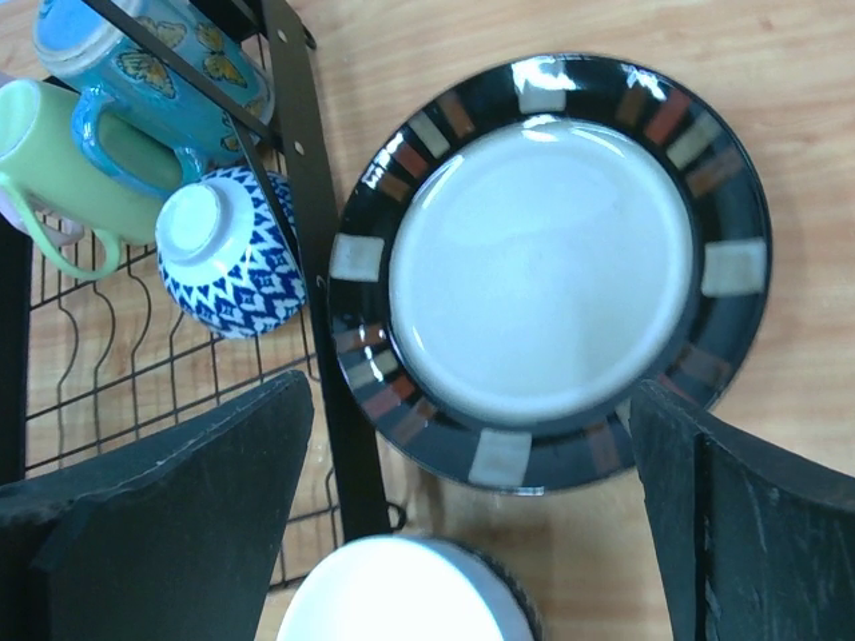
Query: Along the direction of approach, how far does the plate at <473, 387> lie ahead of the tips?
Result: 76 mm.
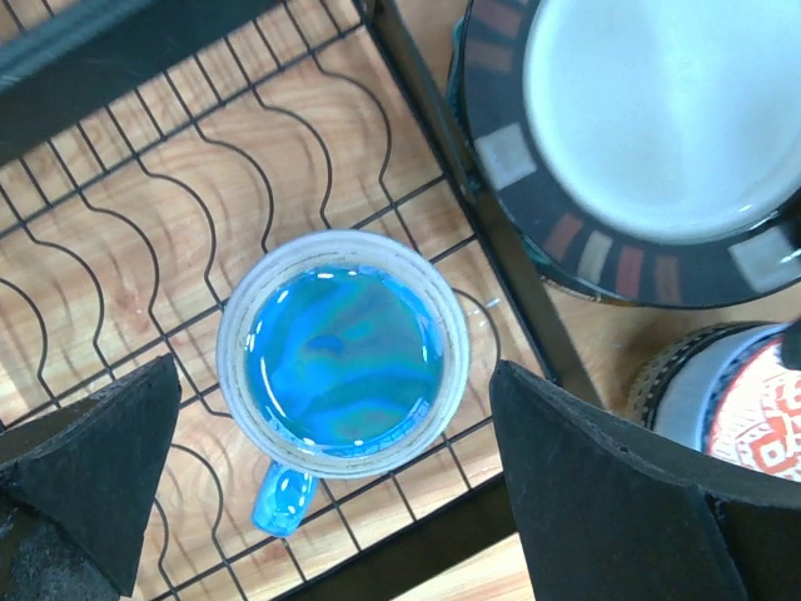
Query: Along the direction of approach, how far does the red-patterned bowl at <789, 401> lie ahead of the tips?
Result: 40 mm.
